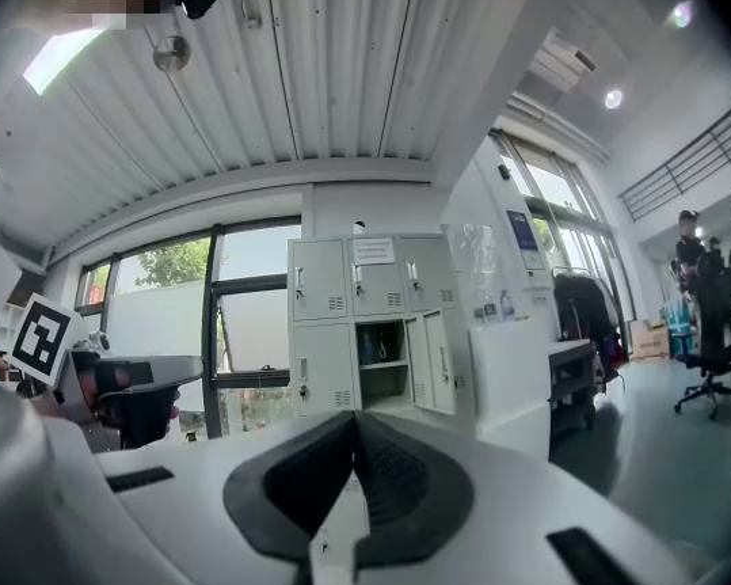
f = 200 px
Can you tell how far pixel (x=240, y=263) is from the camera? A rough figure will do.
1.8m
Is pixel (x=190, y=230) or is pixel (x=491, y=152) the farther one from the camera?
pixel (x=491, y=152)
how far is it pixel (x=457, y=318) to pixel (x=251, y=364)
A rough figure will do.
1.7m
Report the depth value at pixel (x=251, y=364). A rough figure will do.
1.6m
